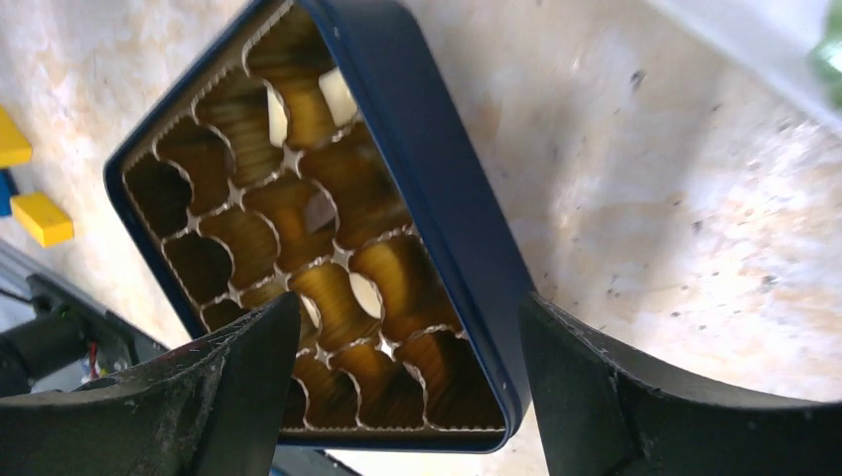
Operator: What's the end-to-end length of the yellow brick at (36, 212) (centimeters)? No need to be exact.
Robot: It's 6 centimeters long.
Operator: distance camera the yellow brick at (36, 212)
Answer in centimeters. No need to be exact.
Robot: Close to 40 centimeters.
